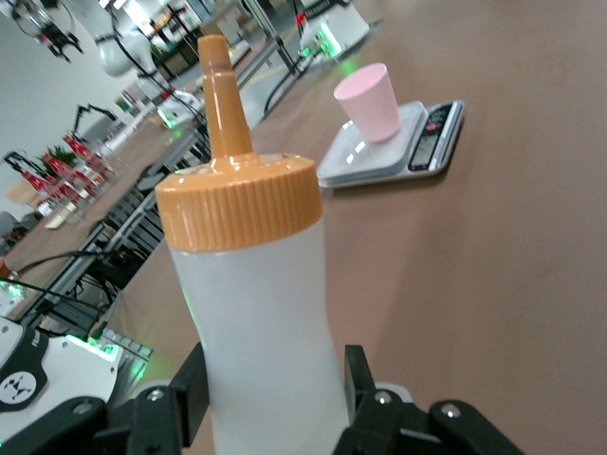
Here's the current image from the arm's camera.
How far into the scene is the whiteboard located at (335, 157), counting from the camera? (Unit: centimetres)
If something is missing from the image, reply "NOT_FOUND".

NOT_FOUND

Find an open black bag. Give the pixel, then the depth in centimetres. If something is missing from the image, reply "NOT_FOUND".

NOT_FOUND

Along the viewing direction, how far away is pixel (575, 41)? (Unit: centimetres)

49.1

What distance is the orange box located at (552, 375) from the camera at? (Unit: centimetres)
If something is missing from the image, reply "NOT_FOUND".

NOT_FOUND

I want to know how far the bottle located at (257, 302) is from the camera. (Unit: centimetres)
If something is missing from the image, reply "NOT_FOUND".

10.4

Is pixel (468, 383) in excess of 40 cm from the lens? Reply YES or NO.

NO

